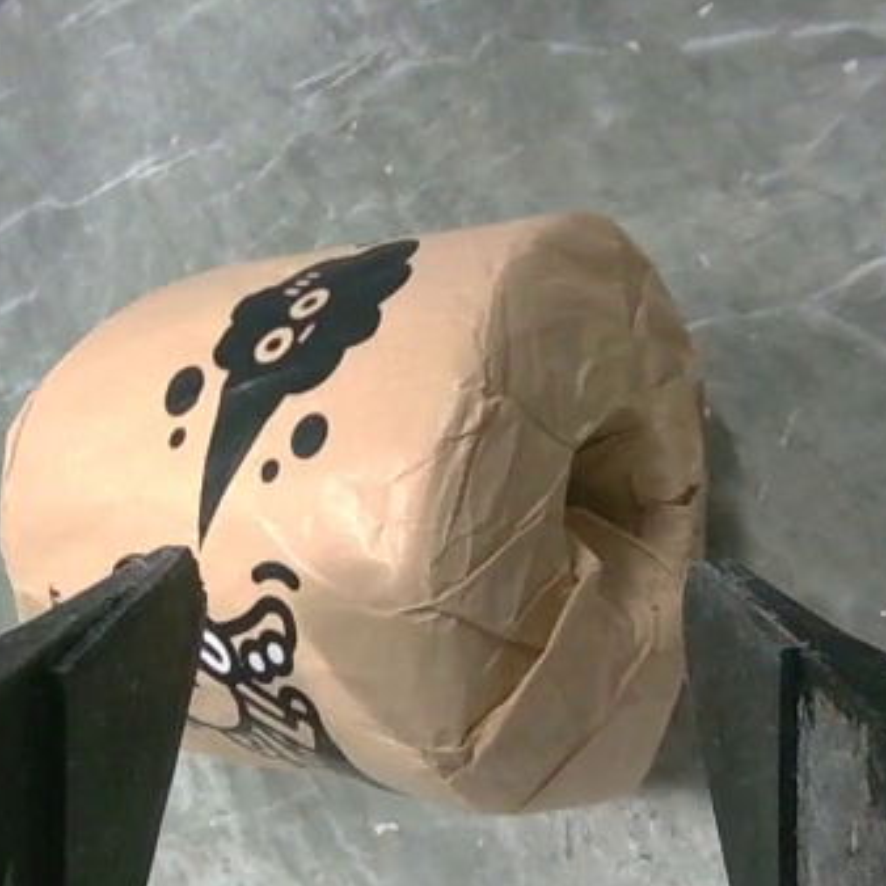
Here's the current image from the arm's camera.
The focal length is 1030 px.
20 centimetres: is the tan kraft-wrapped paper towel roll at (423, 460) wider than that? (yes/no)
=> no
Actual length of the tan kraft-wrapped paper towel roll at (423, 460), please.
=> Roughly 13.7 centimetres at its longest.
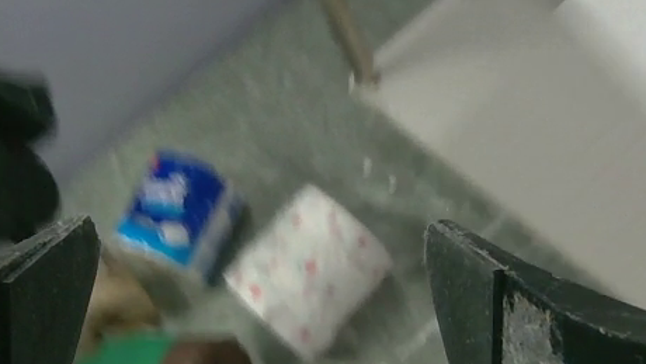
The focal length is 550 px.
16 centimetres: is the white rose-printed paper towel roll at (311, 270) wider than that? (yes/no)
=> no
